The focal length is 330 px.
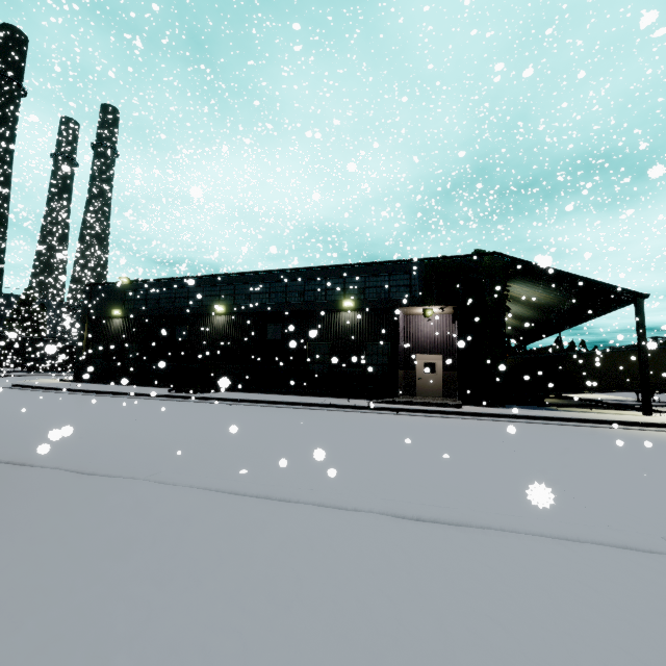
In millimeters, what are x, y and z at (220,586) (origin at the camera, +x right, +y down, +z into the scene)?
(-735, 1650, 2168)

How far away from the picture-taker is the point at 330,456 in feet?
22.2

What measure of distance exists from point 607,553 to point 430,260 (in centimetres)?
1699

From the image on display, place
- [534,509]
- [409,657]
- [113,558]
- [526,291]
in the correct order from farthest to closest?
[526,291] → [534,509] → [113,558] → [409,657]

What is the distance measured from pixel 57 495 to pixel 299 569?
300 cm

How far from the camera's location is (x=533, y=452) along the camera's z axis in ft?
25.6

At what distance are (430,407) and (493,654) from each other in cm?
1428

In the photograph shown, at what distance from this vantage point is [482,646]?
1749 mm

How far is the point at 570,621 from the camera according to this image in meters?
1.95

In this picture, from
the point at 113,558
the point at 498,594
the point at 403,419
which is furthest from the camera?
the point at 403,419

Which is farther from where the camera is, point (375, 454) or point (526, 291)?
point (526, 291)

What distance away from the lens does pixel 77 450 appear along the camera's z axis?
662cm

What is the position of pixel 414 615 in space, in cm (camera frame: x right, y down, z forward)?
(48, 167, 197)

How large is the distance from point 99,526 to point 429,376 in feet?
61.0

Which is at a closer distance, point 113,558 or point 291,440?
point 113,558

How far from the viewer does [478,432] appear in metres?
10.4

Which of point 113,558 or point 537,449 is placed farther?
point 537,449

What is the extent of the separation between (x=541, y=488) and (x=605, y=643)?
2.57 feet

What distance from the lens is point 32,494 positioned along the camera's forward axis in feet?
11.8

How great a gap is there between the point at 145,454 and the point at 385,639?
20.3 ft

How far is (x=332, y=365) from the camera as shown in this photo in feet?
64.1

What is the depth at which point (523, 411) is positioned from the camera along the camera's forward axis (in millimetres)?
14875

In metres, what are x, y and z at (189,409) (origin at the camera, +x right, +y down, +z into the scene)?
(-5.95, 3.18, 13.84)
